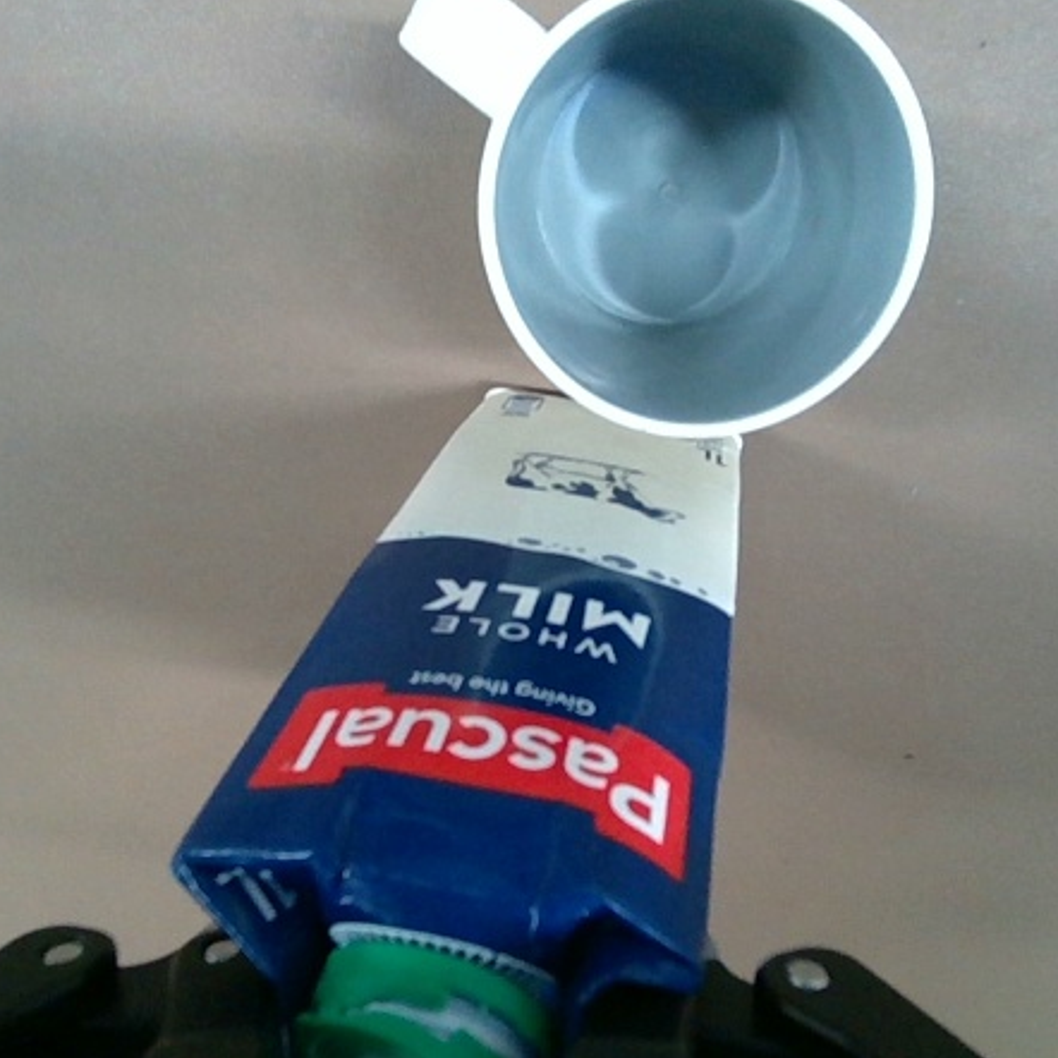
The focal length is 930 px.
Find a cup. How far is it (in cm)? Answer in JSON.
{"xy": [709, 175], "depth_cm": 24.9}
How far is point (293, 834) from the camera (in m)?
0.100
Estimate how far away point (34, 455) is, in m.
0.297
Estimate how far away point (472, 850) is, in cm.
9.8
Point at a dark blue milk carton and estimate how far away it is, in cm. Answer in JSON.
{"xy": [458, 817], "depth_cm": 10.2}
